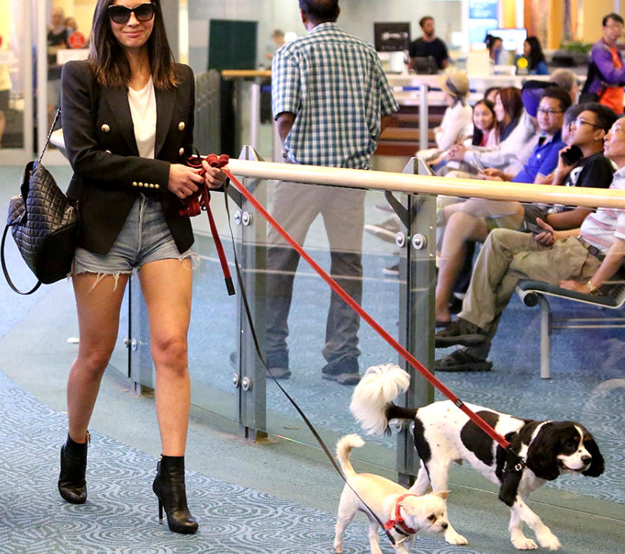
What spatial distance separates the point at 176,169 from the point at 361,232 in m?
0.92

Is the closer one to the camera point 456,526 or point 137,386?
point 456,526

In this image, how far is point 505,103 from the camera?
7.72 meters

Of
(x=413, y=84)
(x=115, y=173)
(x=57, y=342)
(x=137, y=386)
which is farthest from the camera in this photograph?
(x=413, y=84)

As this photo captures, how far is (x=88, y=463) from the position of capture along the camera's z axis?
12.3 feet

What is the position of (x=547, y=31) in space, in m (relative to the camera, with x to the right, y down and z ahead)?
(4.49, -4.70, 21.44)

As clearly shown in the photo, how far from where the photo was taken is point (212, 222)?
318cm

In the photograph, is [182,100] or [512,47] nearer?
[182,100]

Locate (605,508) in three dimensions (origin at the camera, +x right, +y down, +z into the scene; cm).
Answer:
(84, 67, 325)

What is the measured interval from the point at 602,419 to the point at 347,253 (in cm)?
101

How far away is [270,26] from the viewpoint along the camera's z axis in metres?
16.7

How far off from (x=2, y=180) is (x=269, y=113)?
3.31 meters

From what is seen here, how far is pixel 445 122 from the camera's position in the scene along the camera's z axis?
9.02m

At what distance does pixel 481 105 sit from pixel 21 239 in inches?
206

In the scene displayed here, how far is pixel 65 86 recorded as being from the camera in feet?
9.87

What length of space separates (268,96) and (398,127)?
1529 millimetres

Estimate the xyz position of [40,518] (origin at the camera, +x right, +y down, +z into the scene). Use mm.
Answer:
(-773, 685, 3199)

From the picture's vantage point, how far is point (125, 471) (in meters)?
3.68

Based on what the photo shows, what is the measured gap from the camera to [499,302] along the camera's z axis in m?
3.51

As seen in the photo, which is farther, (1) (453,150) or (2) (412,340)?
(1) (453,150)

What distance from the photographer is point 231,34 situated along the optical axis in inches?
573

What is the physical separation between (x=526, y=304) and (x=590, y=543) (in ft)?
2.36

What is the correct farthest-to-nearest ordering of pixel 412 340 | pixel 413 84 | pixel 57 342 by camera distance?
pixel 413 84 > pixel 57 342 > pixel 412 340
